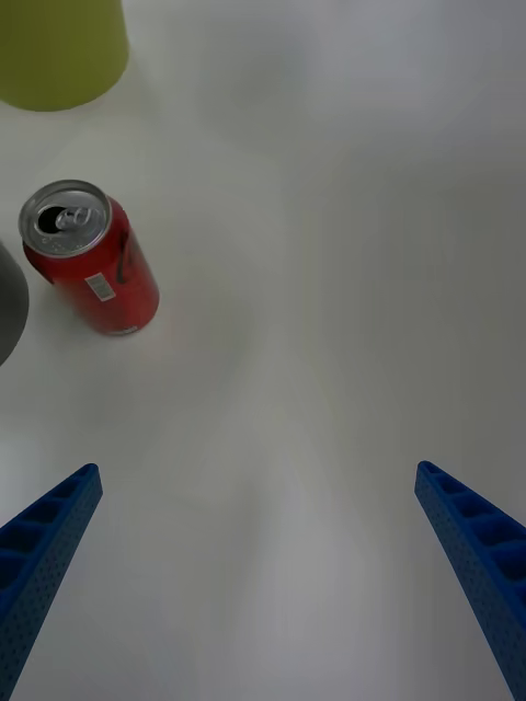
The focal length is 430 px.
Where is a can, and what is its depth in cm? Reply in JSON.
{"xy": [79, 239], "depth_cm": 24.9}
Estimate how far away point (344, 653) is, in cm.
28.4
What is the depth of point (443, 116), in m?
0.449
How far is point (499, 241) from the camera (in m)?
0.398
